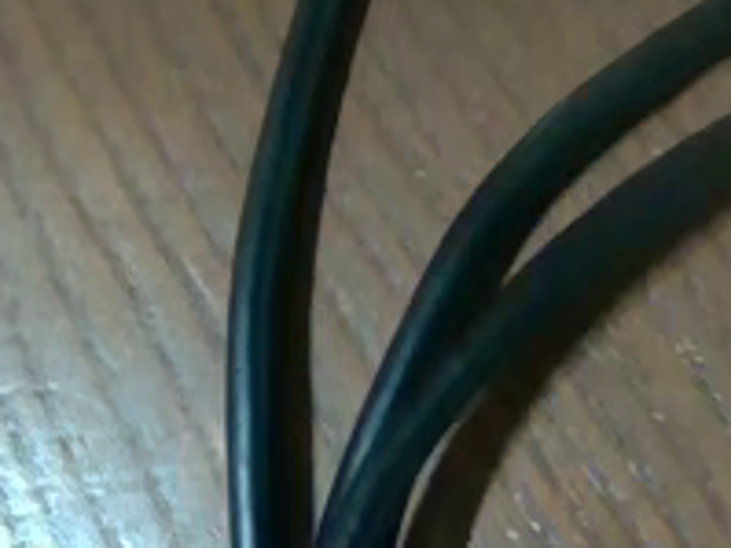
Q: distance from camera to the point at [582, 424]?
A) 10.1 centimeters
B) 72.9 centimeters
C) 19.6 centimeters
D) 37.8 centimeters
A: A)
Q: Estimate how far the point at [339, 310] lies from the point at [251, 185] in the physical scene.
A) 3.1 centimeters
B) 1.5 centimeters
A: B)
Q: How far from the camera would you say the point at [508, 237] is?
A) 10.6 centimeters
B) 6.0 centimeters
C) 18.8 centimeters
A: A)
Q: What's the distance from my viewpoint to the point at [666, 391]?
A) 6.7 centimeters
B) 10.1 centimeters
A: B)
Q: Now find how far the point at [666, 391] is from the point at [181, 101].
A) 8.0 centimeters
B) 5.4 centimeters
A: B)
Q: How much distance separates the camera from the point at [339, 310]?
A) 5.1 centimeters
B) 22.9 centimeters
C) 10.8 centimeters
A: C)
